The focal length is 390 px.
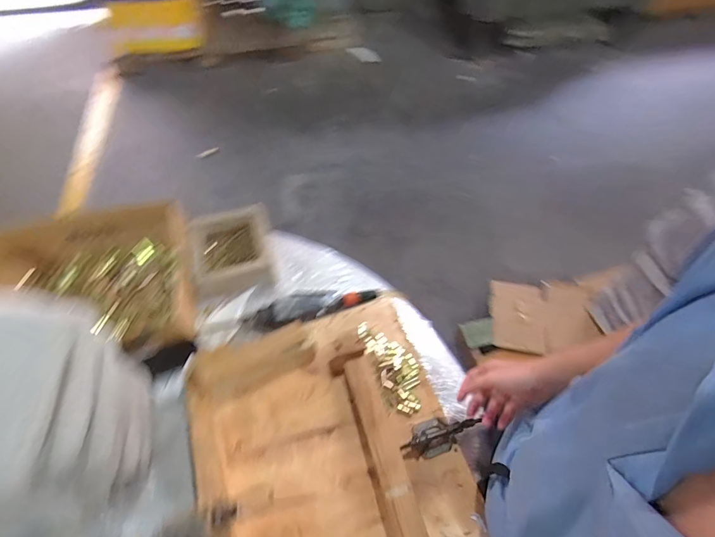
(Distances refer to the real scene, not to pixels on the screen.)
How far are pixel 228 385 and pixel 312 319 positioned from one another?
7.90 inches

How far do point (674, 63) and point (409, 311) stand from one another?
2.44 m

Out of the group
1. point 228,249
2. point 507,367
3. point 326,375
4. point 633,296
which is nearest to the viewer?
point 507,367

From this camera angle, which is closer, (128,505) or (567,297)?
(128,505)

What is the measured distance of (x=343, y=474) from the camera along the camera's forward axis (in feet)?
2.14

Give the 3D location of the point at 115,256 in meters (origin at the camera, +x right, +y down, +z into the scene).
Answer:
(-0.538, -0.027, 0.860)

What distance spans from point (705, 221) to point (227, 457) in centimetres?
137.5

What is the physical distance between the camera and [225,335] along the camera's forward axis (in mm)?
756

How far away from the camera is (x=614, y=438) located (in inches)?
10.43

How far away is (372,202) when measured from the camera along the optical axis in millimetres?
1925

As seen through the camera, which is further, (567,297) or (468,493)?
(567,297)

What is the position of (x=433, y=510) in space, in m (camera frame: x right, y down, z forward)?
(0.123, 0.392, 0.628)

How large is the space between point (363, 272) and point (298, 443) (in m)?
0.38

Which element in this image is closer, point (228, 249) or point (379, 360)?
point (379, 360)

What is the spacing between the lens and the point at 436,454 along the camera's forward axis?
667 mm

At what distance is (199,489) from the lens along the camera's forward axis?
59.0 centimetres

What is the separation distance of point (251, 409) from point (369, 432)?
225mm

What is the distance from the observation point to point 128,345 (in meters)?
0.66

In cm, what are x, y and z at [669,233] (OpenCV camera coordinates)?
(93.3, -10.5, 115.6)

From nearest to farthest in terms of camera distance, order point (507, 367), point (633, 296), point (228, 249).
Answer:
point (507, 367) → point (228, 249) → point (633, 296)

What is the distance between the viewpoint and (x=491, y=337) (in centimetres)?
146.7

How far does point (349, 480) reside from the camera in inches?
25.59

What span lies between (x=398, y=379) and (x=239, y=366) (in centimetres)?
29.9
